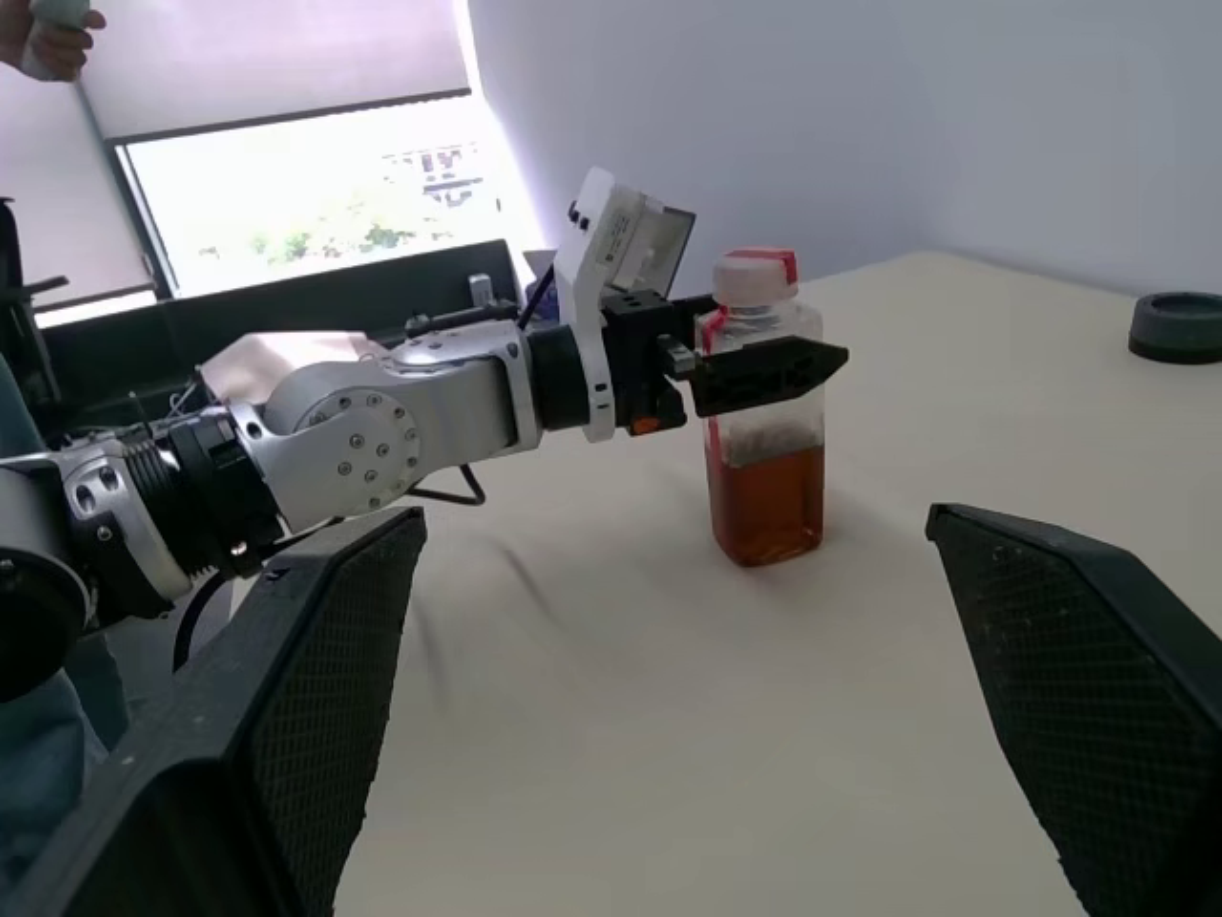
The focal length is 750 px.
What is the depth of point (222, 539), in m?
0.295
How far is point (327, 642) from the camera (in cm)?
7.0
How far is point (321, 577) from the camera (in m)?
0.073
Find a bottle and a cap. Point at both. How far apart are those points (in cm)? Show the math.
Bottle: pixel (760, 449), depth ≈ 37.1 cm
Cap: pixel (749, 276), depth ≈ 34.1 cm
Gap in the image plane ≈ 8.0 cm
Depth gap = 37.1 - 34.1 = 3.0 cm
Distance = √(gap in the image plane² + depth gap²) = √(8.0² + 3.0²) = 8.5 cm
